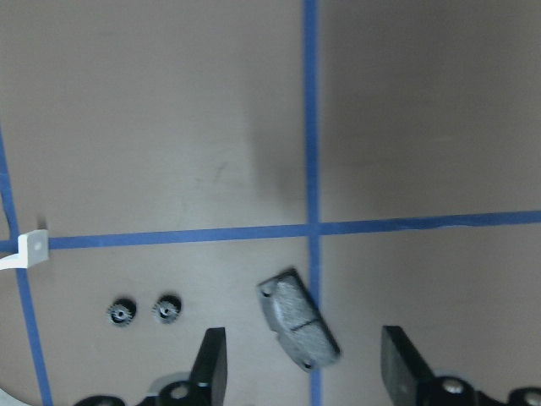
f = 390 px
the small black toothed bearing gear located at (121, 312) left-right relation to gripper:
Left
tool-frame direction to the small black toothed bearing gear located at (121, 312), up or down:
Down
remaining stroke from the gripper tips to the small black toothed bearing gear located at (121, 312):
15.8cm
